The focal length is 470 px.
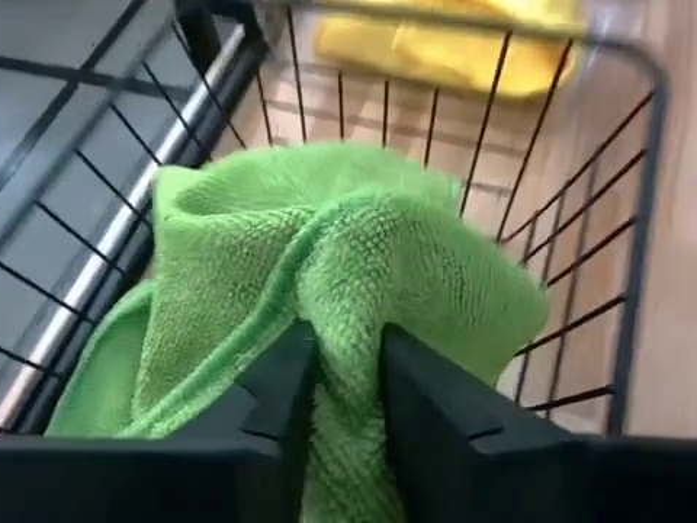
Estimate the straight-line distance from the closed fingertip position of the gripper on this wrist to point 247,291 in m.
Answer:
0.028

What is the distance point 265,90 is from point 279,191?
0.274m

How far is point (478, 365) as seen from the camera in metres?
0.121

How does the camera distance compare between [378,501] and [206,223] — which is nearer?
[378,501]

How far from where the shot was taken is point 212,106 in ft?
1.190

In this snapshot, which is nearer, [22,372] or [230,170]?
[230,170]

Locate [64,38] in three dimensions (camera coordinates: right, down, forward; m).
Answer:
(-1.188, -0.935, 1.861)

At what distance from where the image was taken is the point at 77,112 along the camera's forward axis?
1640 mm

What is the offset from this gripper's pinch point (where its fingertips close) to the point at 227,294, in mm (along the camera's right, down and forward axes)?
(-31, -12, 7)

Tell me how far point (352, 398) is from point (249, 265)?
0.043m

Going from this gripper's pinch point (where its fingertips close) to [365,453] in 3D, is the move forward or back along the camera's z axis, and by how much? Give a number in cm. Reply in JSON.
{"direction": "back", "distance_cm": 2.3}

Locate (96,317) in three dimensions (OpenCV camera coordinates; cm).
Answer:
(-15.3, 3.4, 27.2)

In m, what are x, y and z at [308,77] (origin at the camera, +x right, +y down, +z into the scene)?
(-0.033, -0.148, 0.378)

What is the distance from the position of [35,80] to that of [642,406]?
2.192m

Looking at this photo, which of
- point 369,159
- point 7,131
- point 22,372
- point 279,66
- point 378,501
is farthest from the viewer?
point 7,131

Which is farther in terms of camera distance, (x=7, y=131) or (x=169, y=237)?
(x=7, y=131)

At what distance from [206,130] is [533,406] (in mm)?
288

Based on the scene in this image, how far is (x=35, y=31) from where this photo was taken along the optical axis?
1.911m

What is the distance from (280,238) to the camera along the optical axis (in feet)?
0.352

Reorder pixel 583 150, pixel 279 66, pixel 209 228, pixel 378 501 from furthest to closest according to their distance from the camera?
pixel 279 66
pixel 583 150
pixel 209 228
pixel 378 501

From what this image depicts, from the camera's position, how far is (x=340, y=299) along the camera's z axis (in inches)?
3.62

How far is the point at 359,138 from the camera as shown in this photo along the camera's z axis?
0.342 metres

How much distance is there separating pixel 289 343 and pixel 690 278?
271 mm

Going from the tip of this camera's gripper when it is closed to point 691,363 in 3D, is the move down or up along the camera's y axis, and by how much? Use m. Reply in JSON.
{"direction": "down", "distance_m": 0.032}

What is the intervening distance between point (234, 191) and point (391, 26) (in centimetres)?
24.8

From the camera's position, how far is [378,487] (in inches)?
3.37

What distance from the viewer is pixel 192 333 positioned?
0.123 m
